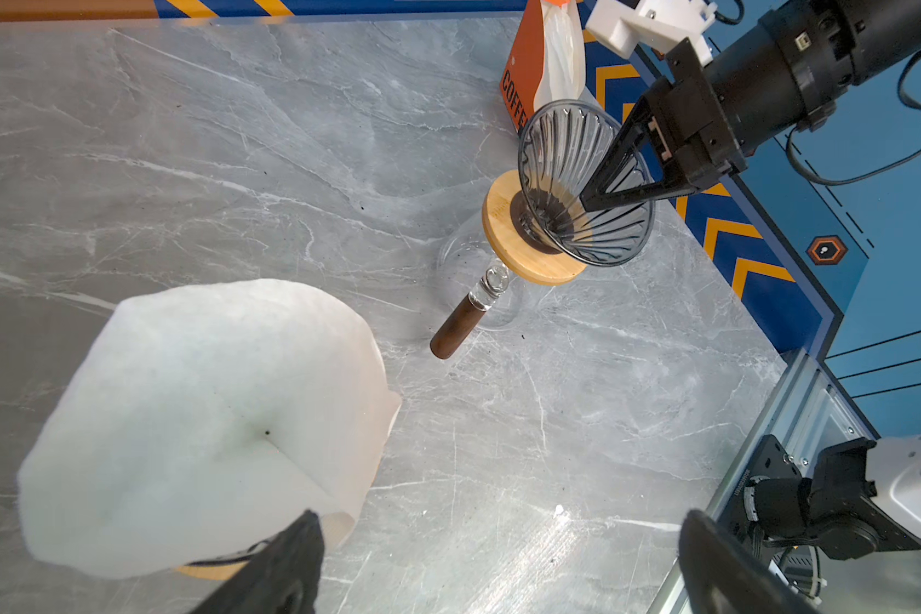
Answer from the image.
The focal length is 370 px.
With only the camera's flash lighting them and equally reflective surfaces, which should I tell someone will look dimmer, the wooden collar or the filter?
The wooden collar.
If I rotate the picture 270 degrees clockwise, is the gripper below or above the filter?
Above.
Which statement about distance from the camera is false: the wooden collar is nearer or the filter is nearer?
The wooden collar is nearer.
Suppose a toss meant for the wooden collar hit the filter instead. Did it go wide to the right or left of the target, as seen by the camera?
Left.
